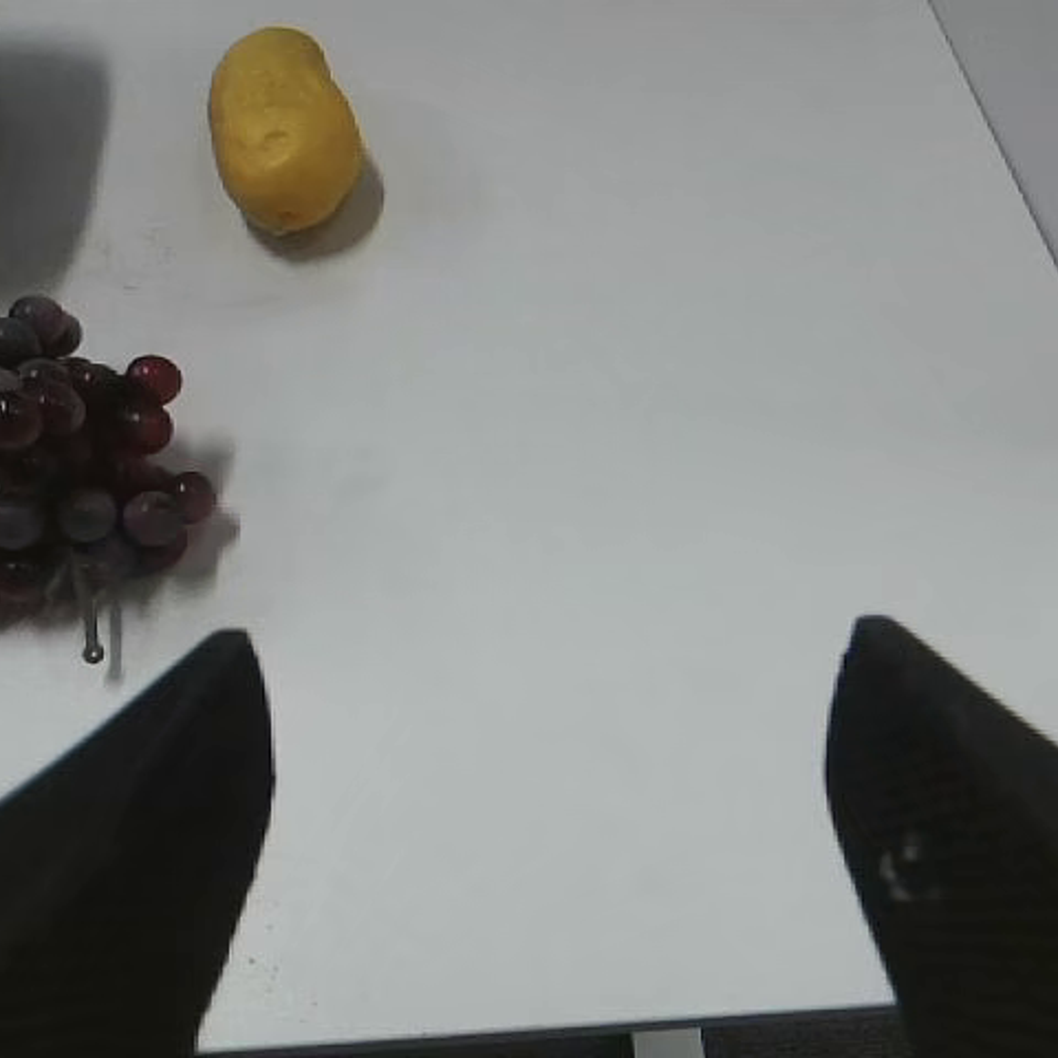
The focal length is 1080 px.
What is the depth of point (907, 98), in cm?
54.7
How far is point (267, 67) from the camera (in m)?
0.443
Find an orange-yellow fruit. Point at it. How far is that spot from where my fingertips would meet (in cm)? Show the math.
Where the fingertips would meet: at (558, 715), depth ≈ 12.1 cm
Orange-yellow fruit: at (287, 128), depth ≈ 42.2 cm
Ahead = object depth - fingertip depth = 42.2 - 12.1 = 30.1 cm
Right of the fingertips ≈ -10.8 cm
Down from the fingertips ≈ -16.5 cm
Total distance = √(ahead² + right² + down²) = √(30.1² + (-10.8)² + (-16.5)²) = 36.0 cm
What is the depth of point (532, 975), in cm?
30.1
